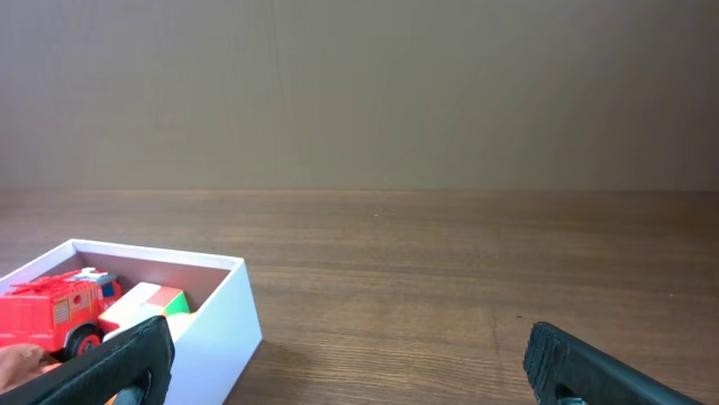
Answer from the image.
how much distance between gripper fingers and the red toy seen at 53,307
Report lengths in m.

0.292

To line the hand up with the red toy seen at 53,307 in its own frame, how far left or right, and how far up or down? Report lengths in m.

left by 0.229 / down by 0.115

